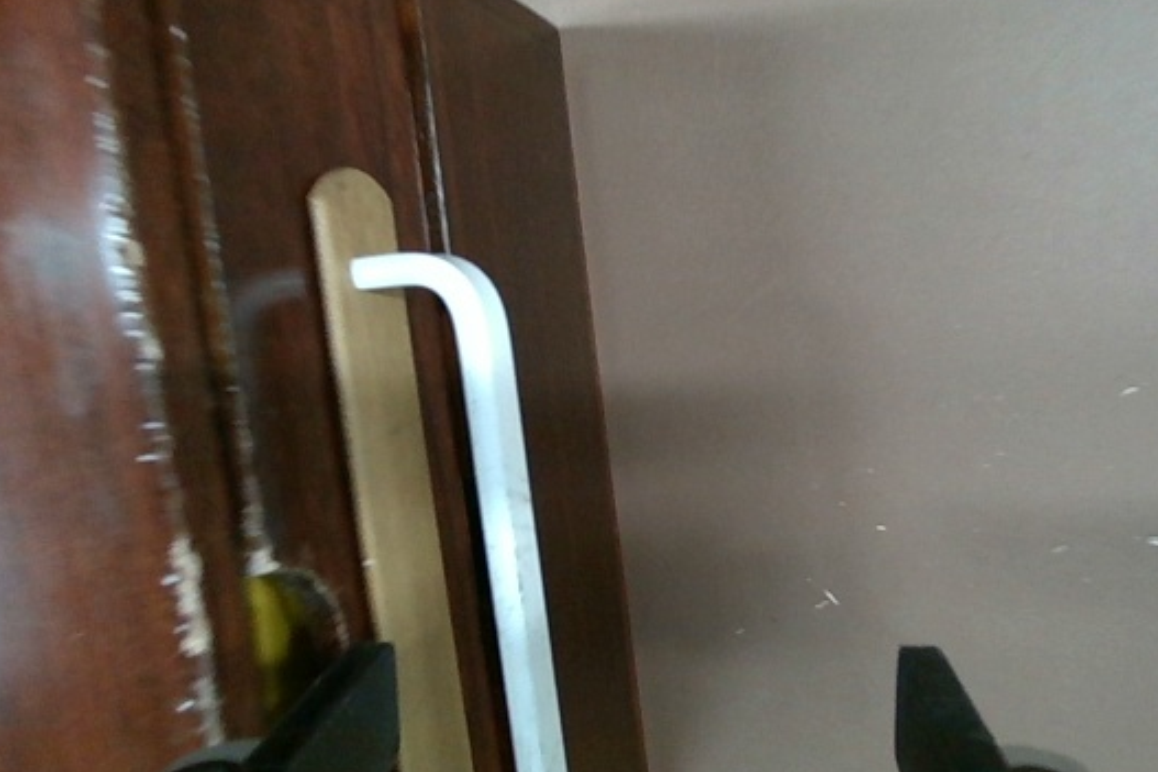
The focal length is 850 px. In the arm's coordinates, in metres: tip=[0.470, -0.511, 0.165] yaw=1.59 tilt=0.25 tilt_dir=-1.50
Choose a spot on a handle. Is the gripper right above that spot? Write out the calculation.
Handle: pixel (519, 559)
Going straight down, the gripper lands at: (782, 481)
Gap right in the picture: about -0.039 m
Gap up in the picture: about 0.015 m, after correcting for the viewing angle (in raw pixels, the point is below the landing spot)
Picture right, in the arm's axes = (cos(yaw), sin(yaw)) = (cos(1.59), sin(1.59)) = (-0.019, 1.000)
Picture up, in the arm's axes = (-sin(yaw), cos(yaw)) = (-1.000, -0.019)
Move = gap right * picture right + gap up * picture up = -0.039 * (-0.019, 1.000) + 0.015 * (-1.000, -0.019) = (-0.014, -0.039) m
New position = tip + move = (0.470, -0.511) + (-0.014, -0.039) = (0.456, -0.550) m
Distance to move = sqrt((-0.014)^2 + (-0.039)^2) = 0.041 m
Lined up (within 0.02 m)? 0.041 >= 0.02, so no
